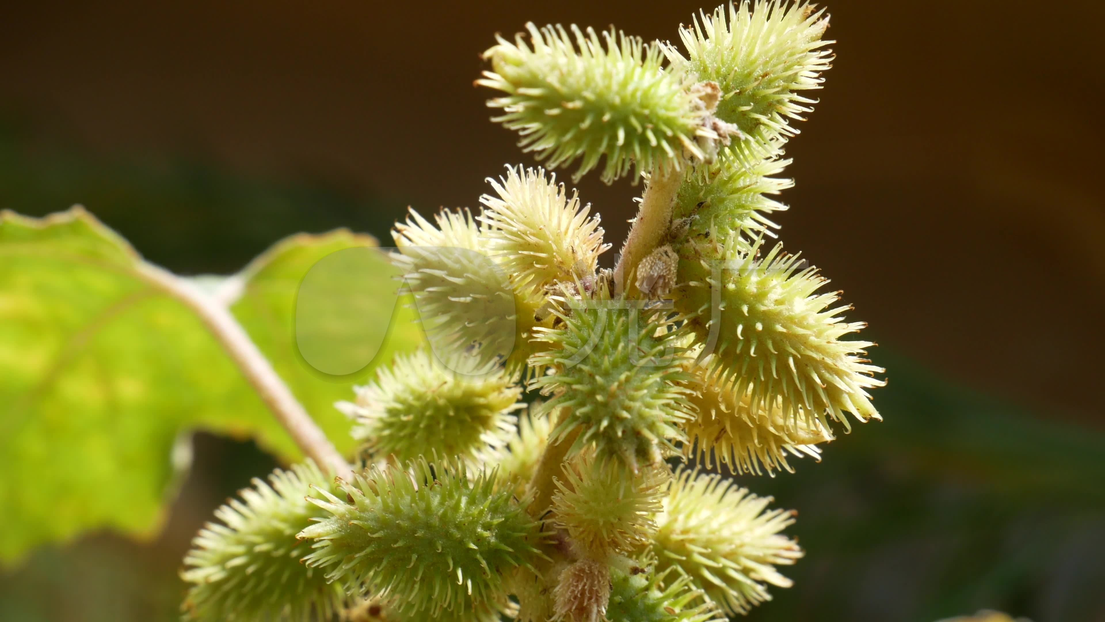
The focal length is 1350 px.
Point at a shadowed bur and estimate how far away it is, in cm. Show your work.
Pixel: (423, 537)
Endpoints: (299, 532), (540, 544)
Size in pixels = √((540 − 299)² + (544 − 532)²) = 241 px
True size ≈ 1.9 cm
Depth = focal length × true size / size in pixels = 1350 × 1.9 / 241 = 10.6 cm
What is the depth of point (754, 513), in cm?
11.7
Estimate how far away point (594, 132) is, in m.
0.10
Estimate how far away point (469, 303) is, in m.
0.11
